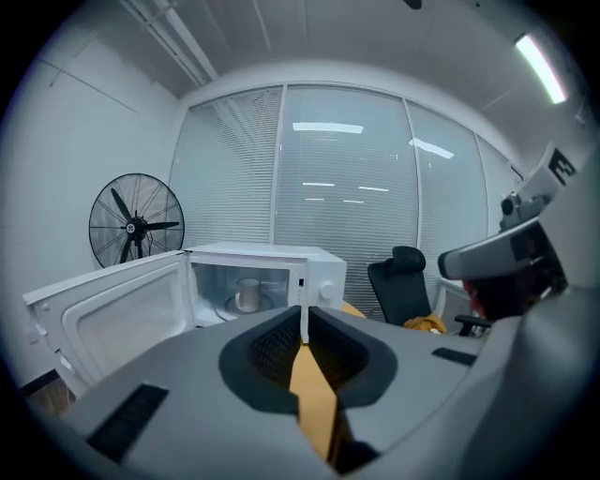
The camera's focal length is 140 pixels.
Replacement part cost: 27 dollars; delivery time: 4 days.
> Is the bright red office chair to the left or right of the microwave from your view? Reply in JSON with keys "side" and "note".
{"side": "right", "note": "The office chair is black, not bright red."}
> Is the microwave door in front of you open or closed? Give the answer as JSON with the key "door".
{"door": "open"}
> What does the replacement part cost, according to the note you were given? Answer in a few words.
27 dollars
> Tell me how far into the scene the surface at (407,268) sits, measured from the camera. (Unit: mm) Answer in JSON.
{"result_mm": 734}
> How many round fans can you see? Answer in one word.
One
